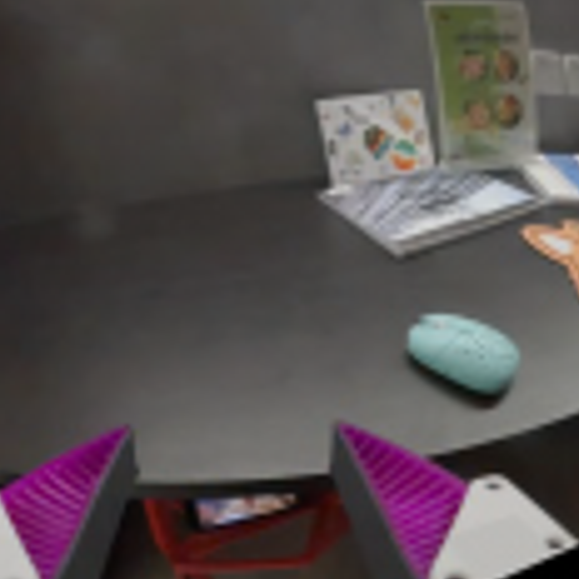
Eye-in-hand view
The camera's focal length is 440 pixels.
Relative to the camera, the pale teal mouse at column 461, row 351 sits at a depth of 0.332 metres.
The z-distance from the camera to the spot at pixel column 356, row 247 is 0.562 metres.
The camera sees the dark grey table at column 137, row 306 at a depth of 0.490 metres.
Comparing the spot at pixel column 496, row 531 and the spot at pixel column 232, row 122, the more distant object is the spot at pixel column 232, row 122.
